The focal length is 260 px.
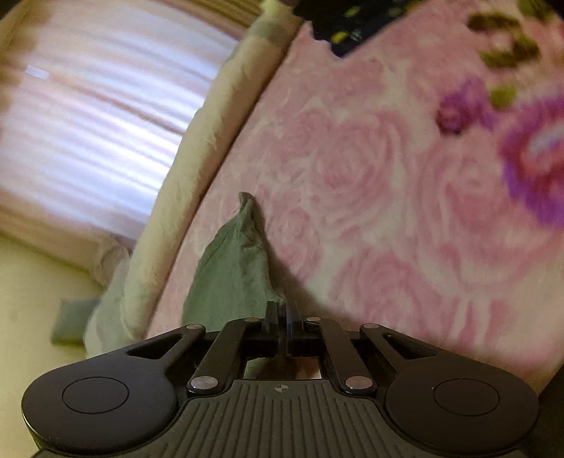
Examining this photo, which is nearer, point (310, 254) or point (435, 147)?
point (435, 147)

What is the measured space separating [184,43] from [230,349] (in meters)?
1.908

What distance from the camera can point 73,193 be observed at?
57.85 inches

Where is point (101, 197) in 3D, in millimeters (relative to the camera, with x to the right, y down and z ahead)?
(-1315, -333, 1567)

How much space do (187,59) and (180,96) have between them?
10.63 inches

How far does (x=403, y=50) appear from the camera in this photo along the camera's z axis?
0.200 metres

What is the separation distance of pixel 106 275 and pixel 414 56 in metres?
2.150

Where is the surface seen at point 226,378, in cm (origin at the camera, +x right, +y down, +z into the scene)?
(-1.4, 3.4, 5.9)

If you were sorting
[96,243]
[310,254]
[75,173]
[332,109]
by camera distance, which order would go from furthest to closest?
[96,243], [75,173], [332,109], [310,254]

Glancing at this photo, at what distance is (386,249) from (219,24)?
1871mm

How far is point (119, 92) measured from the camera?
4.270 feet

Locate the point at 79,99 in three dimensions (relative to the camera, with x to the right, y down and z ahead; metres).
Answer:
(-1.414, -0.999, 1.208)

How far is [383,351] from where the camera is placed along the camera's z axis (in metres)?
0.070

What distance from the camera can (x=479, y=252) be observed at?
0.361 ft

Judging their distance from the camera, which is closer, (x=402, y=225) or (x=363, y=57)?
(x=402, y=225)

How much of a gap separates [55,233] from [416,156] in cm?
235.6

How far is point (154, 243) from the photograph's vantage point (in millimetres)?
759

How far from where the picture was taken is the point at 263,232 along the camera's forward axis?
324 mm

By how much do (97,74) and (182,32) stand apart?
0.651m

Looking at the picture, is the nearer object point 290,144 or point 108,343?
point 290,144

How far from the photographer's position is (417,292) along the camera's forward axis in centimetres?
13.6

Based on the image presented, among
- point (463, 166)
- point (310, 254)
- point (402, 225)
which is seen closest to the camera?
point (463, 166)

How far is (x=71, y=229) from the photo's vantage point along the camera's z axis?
1.571 metres
